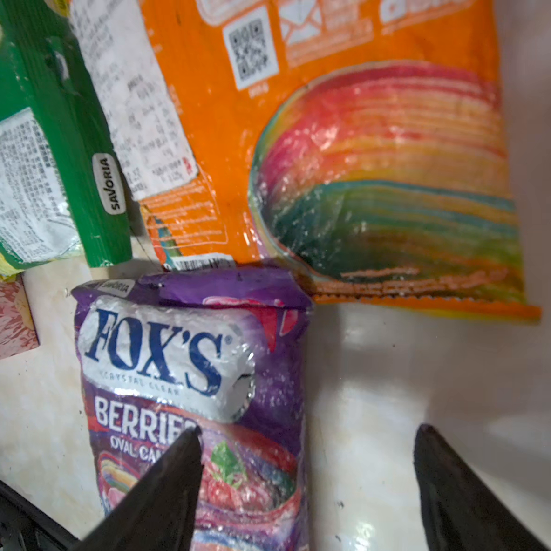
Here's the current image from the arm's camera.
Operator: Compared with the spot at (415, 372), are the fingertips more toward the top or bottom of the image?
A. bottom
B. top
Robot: A
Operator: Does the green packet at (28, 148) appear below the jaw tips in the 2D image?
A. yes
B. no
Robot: B
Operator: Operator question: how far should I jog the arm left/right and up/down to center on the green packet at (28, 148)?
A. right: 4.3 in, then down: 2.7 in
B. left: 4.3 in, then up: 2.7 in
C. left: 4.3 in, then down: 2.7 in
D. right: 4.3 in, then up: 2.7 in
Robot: B
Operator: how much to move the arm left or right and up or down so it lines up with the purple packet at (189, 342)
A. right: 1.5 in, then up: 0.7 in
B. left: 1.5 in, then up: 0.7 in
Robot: B
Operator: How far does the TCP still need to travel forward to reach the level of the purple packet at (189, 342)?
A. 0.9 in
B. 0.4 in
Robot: A
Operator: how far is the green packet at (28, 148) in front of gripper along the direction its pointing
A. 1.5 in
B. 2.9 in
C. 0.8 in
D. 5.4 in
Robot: B
